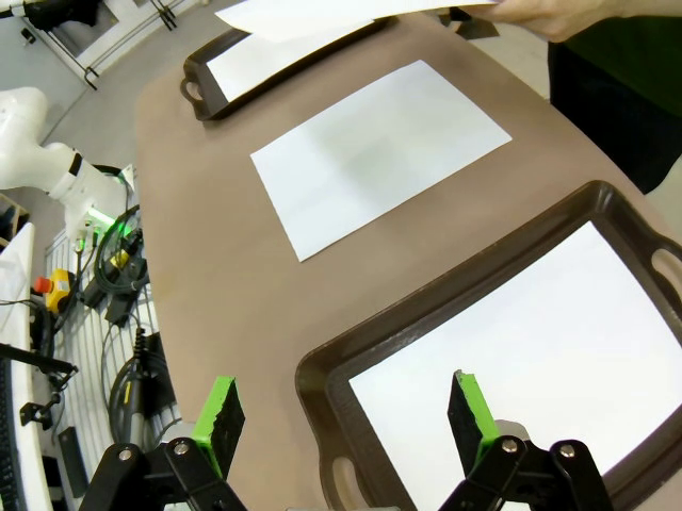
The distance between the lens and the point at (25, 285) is 0.79 metres.
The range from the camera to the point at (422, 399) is 0.33 metres.
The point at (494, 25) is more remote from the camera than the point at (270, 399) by 1.31 metres.
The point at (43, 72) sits 2.87 metres from the camera.
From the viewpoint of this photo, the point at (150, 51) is 3.09 metres away.
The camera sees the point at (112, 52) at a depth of 3.24 metres.
